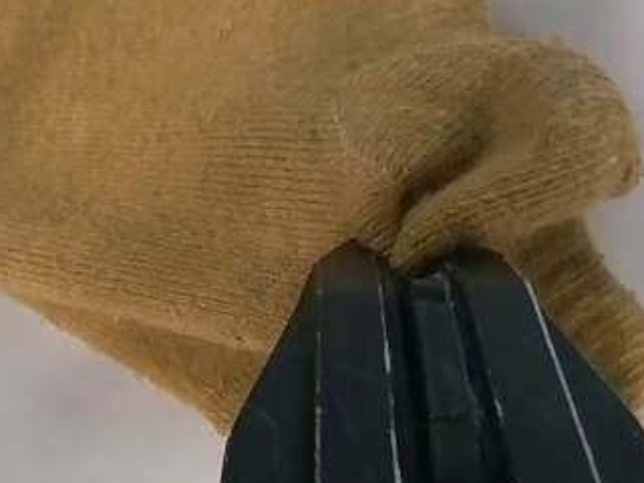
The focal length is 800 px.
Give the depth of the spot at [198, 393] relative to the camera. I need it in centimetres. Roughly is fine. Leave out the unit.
11

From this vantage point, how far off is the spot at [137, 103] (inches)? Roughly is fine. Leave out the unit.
5

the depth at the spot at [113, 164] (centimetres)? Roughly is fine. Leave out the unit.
13

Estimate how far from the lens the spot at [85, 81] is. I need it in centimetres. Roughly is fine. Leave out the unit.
14

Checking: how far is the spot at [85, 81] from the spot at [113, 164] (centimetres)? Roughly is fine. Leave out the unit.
2

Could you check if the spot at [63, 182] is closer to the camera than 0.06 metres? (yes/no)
No

